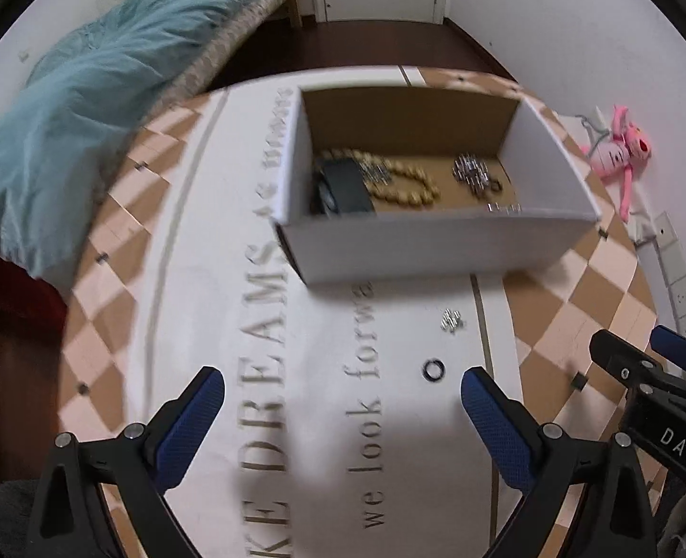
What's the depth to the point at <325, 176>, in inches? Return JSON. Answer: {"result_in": 6.1}
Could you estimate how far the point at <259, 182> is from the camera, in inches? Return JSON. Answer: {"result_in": 8.9}
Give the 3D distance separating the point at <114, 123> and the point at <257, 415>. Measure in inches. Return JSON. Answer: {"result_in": 14.9}
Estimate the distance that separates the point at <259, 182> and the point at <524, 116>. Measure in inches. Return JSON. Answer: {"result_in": 8.8}
